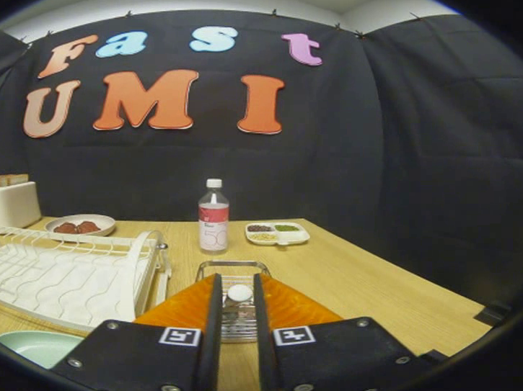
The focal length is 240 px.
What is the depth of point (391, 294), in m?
0.286
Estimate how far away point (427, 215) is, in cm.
60.2
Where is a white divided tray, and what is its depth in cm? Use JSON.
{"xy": [277, 233], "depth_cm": 58.0}
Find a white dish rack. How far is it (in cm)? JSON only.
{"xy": [51, 276], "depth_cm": 29.4}
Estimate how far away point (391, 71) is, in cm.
65.8
